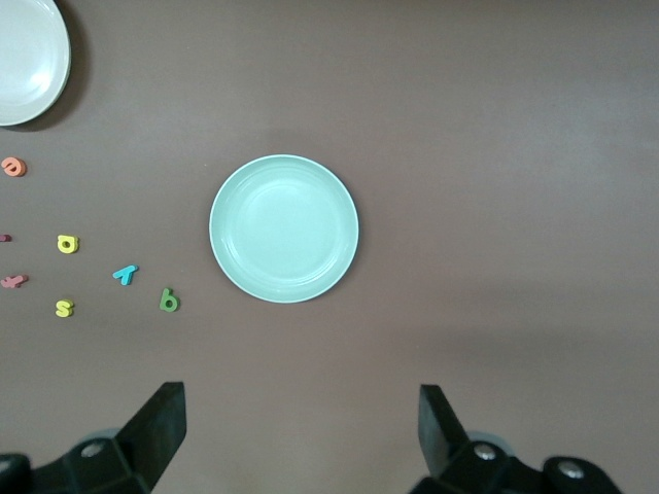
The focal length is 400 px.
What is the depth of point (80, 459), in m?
0.100
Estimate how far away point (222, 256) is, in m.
0.541
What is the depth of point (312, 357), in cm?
58.2
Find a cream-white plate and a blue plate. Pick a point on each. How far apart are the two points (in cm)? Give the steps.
Cream-white plate: pixel (35, 46), depth ≈ 52.4 cm
Blue plate: pixel (284, 223), depth ≈ 54.7 cm
Difference in the image plane ≈ 40.3 cm
Depth difference = 54.7 − 52.4 = 2.3 cm
Distance = √(difference in the image plane² + depth difference²) = √(40.3² + 2.3²) = 40.4 cm
